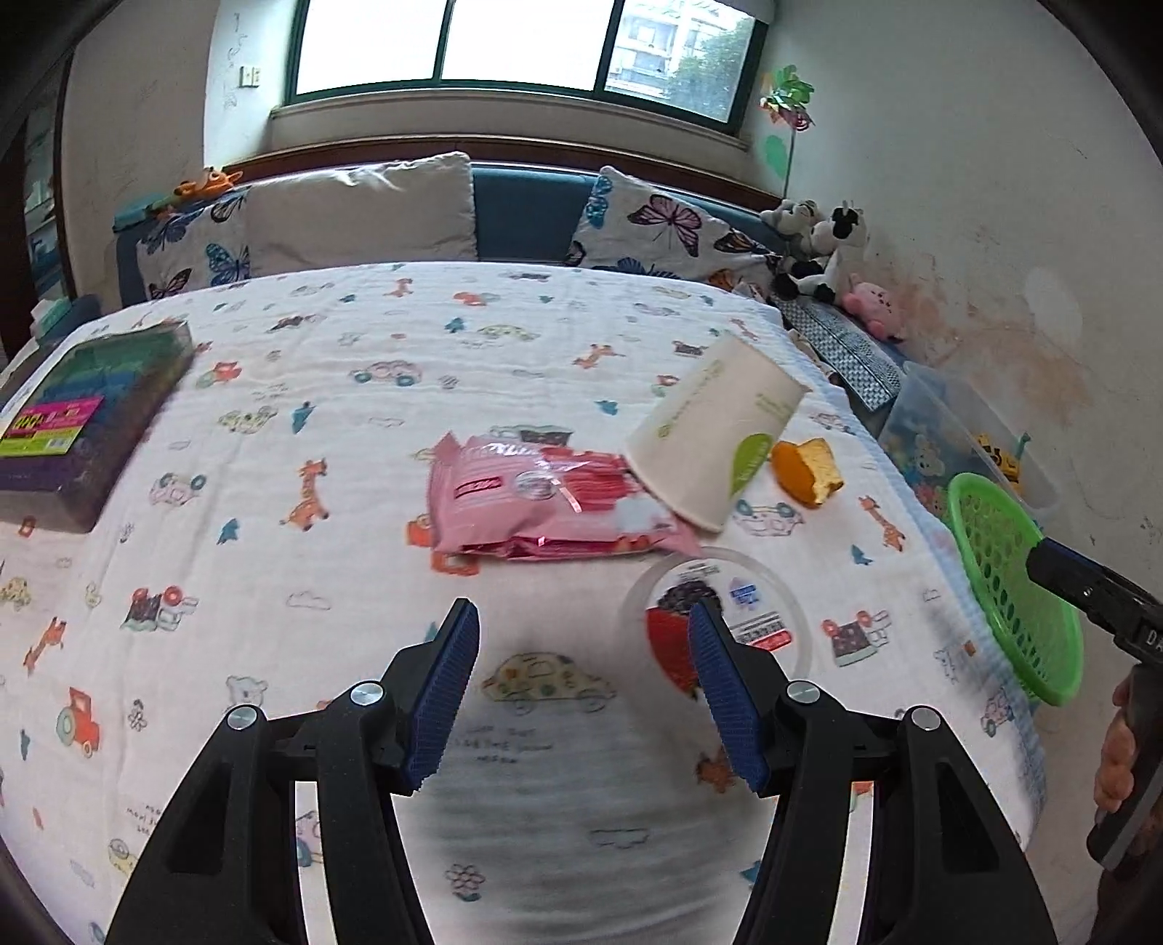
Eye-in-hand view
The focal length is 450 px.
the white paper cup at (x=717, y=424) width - 0.06 metres
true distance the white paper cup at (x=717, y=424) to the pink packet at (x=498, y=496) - 0.10 metres
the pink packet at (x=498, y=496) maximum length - 0.11 metres
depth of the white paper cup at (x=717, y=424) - 0.19 metres
